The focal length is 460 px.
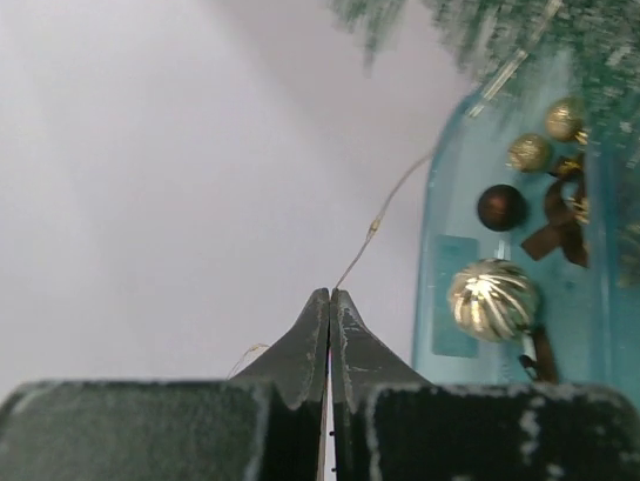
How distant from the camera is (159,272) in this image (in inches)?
23.85

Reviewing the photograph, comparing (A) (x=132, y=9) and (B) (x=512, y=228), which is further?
(A) (x=132, y=9)

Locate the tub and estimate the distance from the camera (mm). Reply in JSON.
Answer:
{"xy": [621, 274], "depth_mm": 241}

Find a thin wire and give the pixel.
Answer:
[374, 227]

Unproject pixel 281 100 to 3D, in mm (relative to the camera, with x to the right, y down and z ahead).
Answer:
(-52, -187, 618)

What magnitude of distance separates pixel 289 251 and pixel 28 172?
0.337 metres

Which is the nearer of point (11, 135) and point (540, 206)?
point (540, 206)

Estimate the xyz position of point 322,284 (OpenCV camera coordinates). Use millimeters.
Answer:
(4, 60, 639)

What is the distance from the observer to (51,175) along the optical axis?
579 mm

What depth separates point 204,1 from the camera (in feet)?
1.959

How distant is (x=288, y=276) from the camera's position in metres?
0.632

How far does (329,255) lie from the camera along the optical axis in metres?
0.639

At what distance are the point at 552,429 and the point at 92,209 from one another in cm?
63.7

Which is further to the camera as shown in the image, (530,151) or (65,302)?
(65,302)

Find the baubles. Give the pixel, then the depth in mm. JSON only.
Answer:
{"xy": [492, 299], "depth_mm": 381}

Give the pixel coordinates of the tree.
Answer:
[592, 15]

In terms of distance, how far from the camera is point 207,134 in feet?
1.989

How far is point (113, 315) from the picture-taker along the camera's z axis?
600 millimetres

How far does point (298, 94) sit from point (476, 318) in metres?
0.387

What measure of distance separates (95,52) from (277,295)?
1.263 feet

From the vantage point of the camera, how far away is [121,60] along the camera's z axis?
0.585 metres
